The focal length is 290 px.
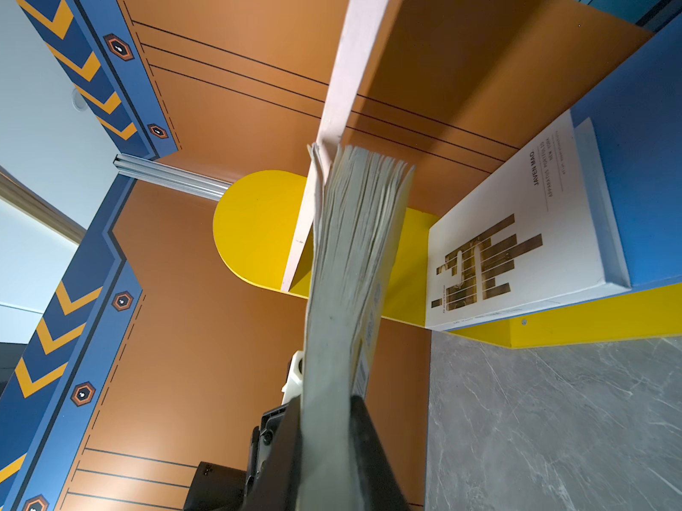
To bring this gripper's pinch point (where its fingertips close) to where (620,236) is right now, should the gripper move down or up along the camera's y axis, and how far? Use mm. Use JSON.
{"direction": "up", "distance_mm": 63}

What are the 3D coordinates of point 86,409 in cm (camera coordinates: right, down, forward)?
(-55.9, 31.6, 60.3)

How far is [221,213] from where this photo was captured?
0.45 m

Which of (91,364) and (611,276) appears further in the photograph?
(91,364)

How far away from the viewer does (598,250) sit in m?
0.24

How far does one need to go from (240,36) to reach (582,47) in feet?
1.56

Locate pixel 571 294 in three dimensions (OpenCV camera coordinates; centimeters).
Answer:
(19.5, 3.0, 25.7)

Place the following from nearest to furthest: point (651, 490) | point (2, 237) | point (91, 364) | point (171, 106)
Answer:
point (651, 490)
point (171, 106)
point (91, 364)
point (2, 237)

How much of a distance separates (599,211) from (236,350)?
0.71 metres

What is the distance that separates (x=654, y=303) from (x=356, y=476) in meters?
0.43

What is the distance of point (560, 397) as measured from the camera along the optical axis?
0.42 m

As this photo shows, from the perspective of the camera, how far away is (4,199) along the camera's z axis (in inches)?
56.55

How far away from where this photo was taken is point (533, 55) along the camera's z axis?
39.9 cm

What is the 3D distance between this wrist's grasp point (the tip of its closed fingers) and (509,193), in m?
0.35

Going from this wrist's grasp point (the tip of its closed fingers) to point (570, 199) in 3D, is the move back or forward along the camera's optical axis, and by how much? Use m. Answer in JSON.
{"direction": "forward", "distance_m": 0.177}

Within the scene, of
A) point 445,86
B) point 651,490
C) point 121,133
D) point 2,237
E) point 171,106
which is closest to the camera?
point 651,490

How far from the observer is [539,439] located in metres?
0.43

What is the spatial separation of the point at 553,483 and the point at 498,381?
14.5 centimetres

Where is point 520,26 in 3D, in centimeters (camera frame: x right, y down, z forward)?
(22.6, -27.3, 37.0)

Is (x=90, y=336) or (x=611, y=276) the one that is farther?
(x=90, y=336)

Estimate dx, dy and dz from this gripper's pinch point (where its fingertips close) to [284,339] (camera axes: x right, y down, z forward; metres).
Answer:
(-0.144, 0.155, 0.650)

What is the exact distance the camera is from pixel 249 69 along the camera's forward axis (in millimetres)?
479

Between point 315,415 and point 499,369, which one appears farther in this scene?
point 499,369

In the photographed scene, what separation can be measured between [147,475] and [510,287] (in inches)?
30.49

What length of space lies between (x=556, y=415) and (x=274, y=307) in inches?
23.29

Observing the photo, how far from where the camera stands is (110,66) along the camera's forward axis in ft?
1.68

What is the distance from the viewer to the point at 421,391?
784mm
